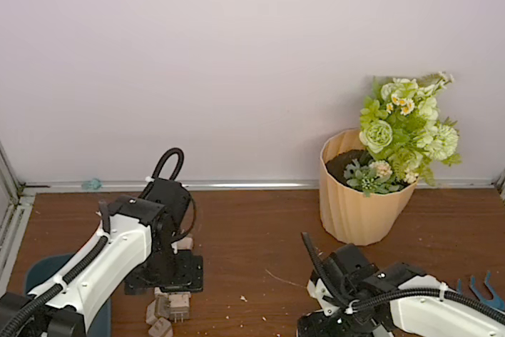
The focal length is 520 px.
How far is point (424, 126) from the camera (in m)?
0.914
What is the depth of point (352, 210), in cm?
101.4
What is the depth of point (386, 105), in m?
0.928
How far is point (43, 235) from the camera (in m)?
1.162
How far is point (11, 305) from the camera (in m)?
0.522
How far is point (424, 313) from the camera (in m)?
0.602
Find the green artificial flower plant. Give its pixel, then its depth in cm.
(403, 129), 94.4 cm
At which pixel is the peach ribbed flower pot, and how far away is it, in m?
(350, 215), 1.031 m
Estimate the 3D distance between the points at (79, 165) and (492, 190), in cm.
99.6
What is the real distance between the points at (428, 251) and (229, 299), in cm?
44.5
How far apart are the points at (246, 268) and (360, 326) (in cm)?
37.6
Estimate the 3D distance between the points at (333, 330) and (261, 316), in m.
0.235
